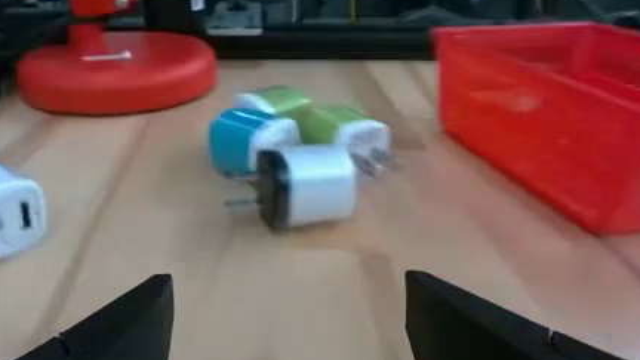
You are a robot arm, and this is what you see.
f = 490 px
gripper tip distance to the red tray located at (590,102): 5.9 inches
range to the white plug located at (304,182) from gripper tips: 3.4 inches
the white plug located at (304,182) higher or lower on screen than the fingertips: higher
